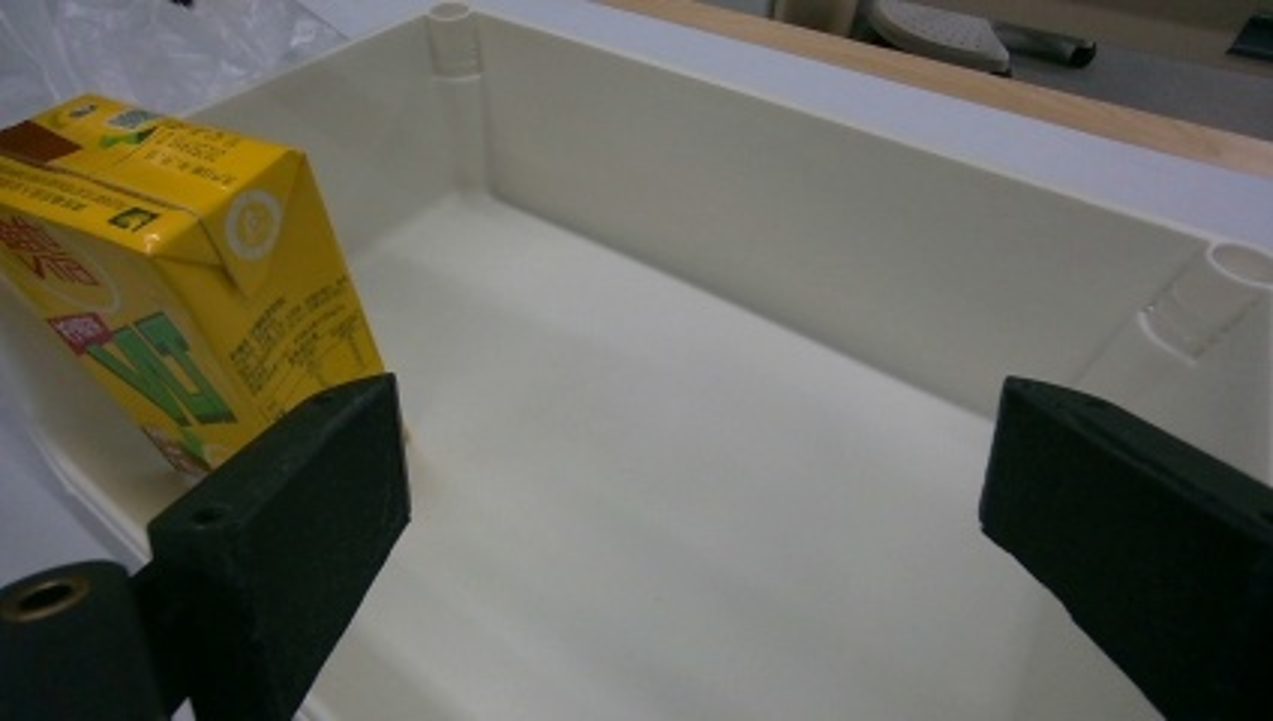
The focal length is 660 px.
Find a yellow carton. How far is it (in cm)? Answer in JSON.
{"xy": [169, 250], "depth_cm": 11.7}
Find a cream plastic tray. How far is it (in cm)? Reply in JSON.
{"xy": [719, 277], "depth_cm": 25.8}
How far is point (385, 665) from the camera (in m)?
0.166
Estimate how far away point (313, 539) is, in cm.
7.1
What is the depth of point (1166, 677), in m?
0.066
